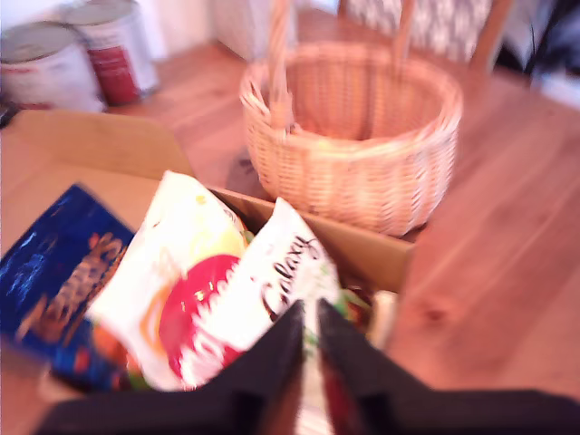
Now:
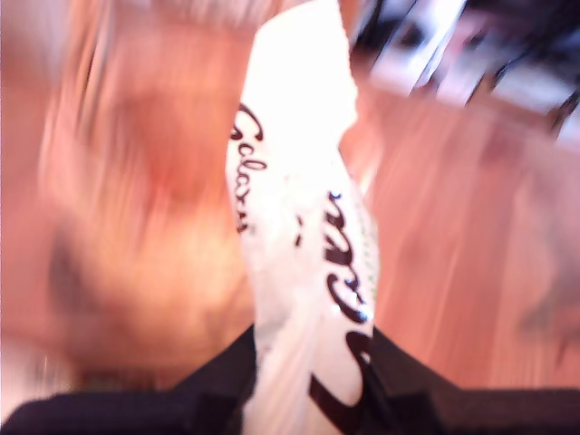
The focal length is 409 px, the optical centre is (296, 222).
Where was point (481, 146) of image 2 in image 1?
out of view
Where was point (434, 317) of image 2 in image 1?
[504, 275]
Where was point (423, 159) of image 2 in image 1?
[539, 157]
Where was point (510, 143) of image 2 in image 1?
out of view
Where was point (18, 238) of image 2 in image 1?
[214, 162]
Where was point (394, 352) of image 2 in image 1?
on the gripper
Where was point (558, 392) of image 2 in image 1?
on the gripper
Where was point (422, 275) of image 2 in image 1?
[504, 243]
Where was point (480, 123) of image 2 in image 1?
out of view
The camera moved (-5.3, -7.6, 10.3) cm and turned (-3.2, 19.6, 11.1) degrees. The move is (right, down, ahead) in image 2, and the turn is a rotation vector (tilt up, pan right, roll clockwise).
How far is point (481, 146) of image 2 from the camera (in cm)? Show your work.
Same point in image 1: out of view, so can't triangulate
Depth by eye ~ 48.7 cm
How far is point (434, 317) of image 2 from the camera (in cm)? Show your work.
Same point in image 1: (504, 275)
Lens distortion: small
Corrected for the turn = (504, 275) rotated by (3.2, -19.6, -11.1) degrees = (352, 224)
Disparity in y = 224 - 317 = -93 px
Pixels from centre = 224 - 222 = 2 px
Depth = (focal length * move down - pixels from centre * move ahead) / disparity = (409 * (-7.6) - 2 * 10.3) / (-93) = (-3108.4 - 20.6) / (-93) = -3129 / (-93) = 33.6 cm
